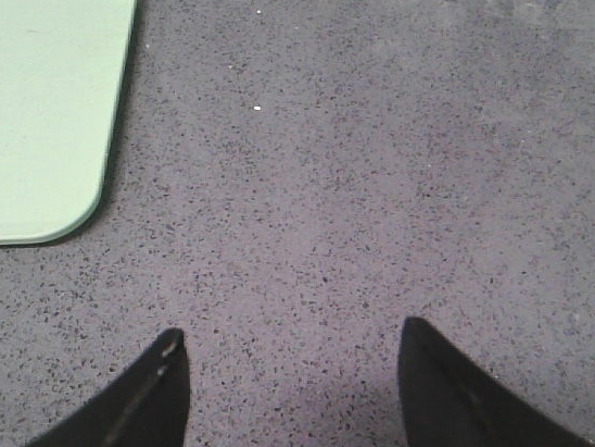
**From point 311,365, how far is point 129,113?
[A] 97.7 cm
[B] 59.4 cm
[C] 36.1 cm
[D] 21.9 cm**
D

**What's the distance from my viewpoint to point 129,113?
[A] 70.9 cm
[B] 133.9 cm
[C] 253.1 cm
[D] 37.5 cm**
D

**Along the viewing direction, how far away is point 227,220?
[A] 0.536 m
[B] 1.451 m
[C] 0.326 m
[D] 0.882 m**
C

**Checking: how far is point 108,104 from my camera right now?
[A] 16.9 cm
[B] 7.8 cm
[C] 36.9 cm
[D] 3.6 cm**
C

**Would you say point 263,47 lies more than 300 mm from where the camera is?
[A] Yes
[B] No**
A

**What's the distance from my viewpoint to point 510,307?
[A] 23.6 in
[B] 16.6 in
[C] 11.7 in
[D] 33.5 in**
C

